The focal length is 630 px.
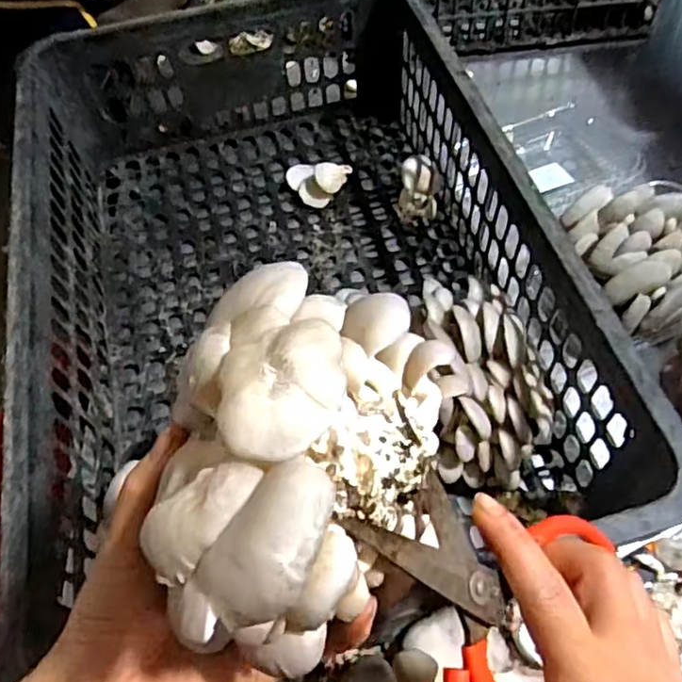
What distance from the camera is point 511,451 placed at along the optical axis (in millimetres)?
475

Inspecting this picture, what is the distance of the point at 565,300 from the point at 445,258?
21.1cm

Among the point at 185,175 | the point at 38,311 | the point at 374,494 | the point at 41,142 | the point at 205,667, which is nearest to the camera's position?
the point at 374,494

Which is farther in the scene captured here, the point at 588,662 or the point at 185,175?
the point at 185,175

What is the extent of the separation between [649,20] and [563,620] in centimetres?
83.1

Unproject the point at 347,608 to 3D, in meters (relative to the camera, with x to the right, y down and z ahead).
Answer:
(0.002, 0.088, 0.210)

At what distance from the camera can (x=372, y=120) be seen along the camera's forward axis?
0.77 meters

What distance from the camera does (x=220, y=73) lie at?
2.314ft

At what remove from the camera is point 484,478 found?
20.05 inches

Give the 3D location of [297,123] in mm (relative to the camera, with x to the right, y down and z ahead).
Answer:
(-54, -266, 763)

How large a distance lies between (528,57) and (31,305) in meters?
0.71

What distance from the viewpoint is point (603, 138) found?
28.93 inches

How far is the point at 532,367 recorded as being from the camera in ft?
1.62

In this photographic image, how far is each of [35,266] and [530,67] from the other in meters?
0.69

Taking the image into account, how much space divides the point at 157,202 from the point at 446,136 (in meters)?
0.33

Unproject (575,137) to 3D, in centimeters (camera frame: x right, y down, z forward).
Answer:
(28.3, -24.6, 74.9)

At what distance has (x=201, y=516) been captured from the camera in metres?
0.17

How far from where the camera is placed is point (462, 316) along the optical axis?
48.5cm

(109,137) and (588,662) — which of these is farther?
(109,137)

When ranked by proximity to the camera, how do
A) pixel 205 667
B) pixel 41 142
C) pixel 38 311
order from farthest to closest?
pixel 41 142
pixel 38 311
pixel 205 667

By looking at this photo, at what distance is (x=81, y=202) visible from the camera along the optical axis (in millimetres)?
642

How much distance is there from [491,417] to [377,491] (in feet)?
0.93

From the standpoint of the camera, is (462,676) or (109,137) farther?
(109,137)
